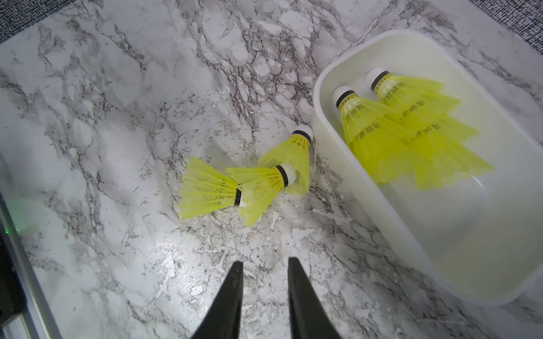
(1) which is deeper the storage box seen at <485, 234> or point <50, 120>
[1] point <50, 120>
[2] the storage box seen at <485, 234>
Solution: [1]
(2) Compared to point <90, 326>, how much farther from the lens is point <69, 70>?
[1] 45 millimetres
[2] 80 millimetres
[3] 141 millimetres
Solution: [2]
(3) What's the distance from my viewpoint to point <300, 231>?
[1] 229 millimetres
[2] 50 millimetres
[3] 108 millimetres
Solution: [1]
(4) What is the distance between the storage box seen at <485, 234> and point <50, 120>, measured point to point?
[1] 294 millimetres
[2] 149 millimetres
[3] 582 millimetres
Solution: [3]
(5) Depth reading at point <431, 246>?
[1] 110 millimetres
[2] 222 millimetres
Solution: [2]
